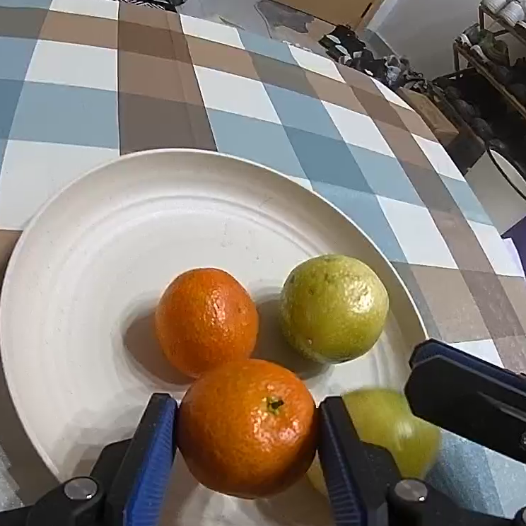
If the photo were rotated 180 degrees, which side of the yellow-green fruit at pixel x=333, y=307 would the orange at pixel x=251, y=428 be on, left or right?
right
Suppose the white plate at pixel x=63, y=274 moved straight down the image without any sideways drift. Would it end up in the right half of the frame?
no
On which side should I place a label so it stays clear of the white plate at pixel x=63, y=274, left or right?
right
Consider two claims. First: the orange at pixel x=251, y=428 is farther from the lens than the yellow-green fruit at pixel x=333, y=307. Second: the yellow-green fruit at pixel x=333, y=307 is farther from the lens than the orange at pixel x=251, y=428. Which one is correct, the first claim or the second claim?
the second claim
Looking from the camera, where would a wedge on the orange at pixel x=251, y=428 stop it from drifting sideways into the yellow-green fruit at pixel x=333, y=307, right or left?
right
